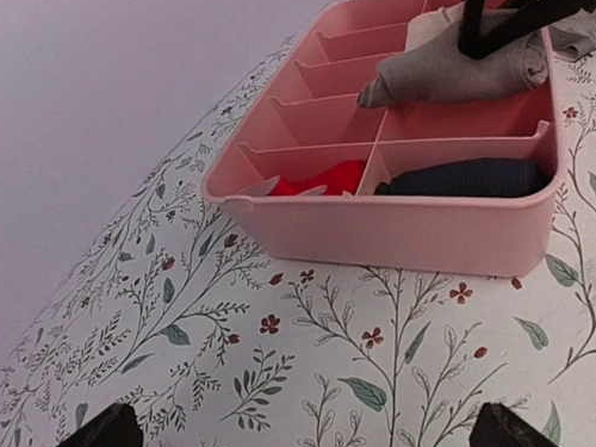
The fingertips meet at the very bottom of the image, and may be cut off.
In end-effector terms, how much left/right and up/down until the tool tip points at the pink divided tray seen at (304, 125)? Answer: 0.2 cm to the left and 1.9 cm up to line up with the pink divided tray seen at (304, 125).
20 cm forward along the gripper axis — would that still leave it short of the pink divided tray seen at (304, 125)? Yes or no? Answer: yes
